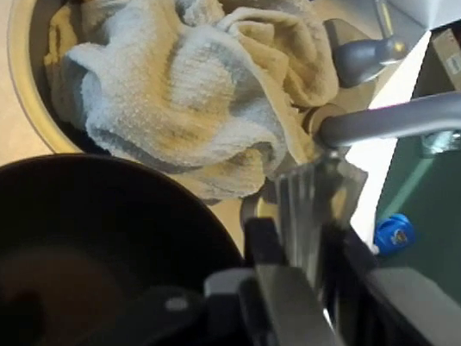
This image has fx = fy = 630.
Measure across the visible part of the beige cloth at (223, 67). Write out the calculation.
Real size ≈ 15.1 cm
Edges: (79, 4), (311, 106)
Size in the image = √((311 - 79)² + (106 - 4)²) = 253 px
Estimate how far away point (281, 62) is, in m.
0.34
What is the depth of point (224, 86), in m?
0.33
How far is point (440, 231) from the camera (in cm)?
157.2
